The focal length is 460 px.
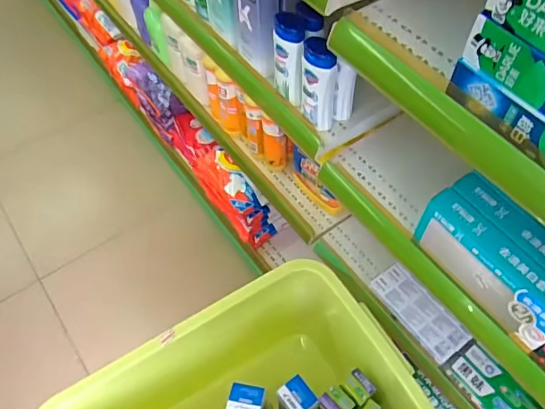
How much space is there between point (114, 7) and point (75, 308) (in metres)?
0.96

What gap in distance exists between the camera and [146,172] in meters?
1.90

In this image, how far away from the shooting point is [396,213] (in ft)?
2.40

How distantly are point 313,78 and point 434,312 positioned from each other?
50.5cm

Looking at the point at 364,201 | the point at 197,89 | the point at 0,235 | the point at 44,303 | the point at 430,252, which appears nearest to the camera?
the point at 430,252

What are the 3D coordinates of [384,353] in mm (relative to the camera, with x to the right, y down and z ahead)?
(172, 227, 693)

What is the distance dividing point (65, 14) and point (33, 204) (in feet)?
2.85

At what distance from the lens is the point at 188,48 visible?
45.08 inches

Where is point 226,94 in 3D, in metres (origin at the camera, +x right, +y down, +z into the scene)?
(-0.107, -0.255, 1.085)

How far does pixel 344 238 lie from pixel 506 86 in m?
0.64

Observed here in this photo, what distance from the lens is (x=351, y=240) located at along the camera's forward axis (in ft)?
3.35

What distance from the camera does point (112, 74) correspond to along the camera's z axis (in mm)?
1788

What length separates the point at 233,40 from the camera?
2.815 ft

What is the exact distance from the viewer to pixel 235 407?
69.2 centimetres

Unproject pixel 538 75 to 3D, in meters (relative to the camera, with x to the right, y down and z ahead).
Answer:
(0.230, -0.111, 0.383)

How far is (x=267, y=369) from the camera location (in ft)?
3.23

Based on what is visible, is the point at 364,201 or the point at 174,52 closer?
the point at 364,201

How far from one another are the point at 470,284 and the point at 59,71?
1.90m

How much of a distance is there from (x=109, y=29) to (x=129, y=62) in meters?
0.19

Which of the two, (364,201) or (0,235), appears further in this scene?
(0,235)

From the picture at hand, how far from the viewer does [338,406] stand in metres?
0.71

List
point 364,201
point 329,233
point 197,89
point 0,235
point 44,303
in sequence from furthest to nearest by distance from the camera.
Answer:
1. point 0,235
2. point 44,303
3. point 197,89
4. point 329,233
5. point 364,201

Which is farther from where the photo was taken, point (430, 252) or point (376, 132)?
point (376, 132)
